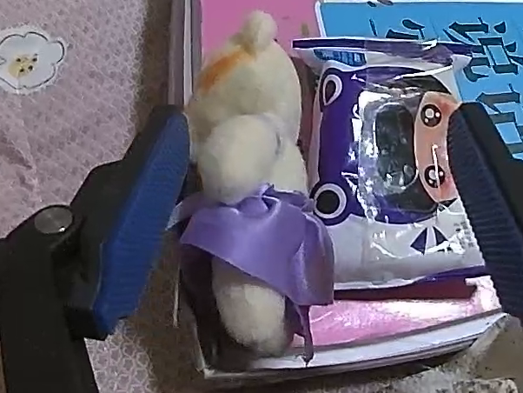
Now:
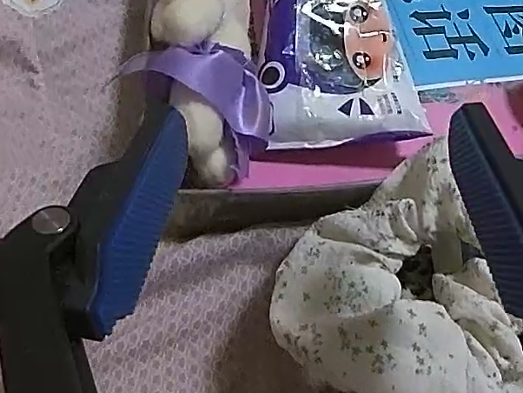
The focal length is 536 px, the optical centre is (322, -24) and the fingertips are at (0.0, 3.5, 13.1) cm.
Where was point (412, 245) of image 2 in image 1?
out of view
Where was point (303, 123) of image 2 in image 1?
[370, 264]
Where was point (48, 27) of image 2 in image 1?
[40, 108]
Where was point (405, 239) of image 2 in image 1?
out of view
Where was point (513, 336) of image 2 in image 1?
out of view
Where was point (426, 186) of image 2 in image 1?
out of view
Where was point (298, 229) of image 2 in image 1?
[364, 386]
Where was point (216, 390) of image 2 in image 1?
out of view
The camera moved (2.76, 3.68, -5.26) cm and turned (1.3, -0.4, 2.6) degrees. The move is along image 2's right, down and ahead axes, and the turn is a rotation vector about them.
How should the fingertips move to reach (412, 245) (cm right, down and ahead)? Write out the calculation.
Match in image 1: out of view, so can't triangulate
Estimated depth ~ 14.8 cm
Right of the camera ~ 2.8 cm
Down from the camera ~ 8.3 cm
Offset = (right, down, depth) - fingertips = (2.8, 8.3, 14.8) - (0.0, 3.5, 13.1) = (2.8, 4.8, 1.7) cm
Is that point where the fingertips would close? no
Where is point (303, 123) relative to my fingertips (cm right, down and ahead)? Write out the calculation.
Match in image 1: (370, 264)
Lens distortion: too large to triangulate
Estimated depth ~ 20.4 cm
Right of the camera = (x - centre x) * depth / focal length = (303 - 322) * 20.4 / 536 = -0.7 cm
Down from the camera = (y - centre y) * depth / focal length = (123 - (-24)) * 20.4 / 536 = 5.6 cm
Offset = (right, down, depth) - fingertips = (-0.7, 5.6, 20.4) - (0.0, 3.5, 13.1) = (-0.7, 2.1, 7.3) cm
Is that point where the fingertips would close? no
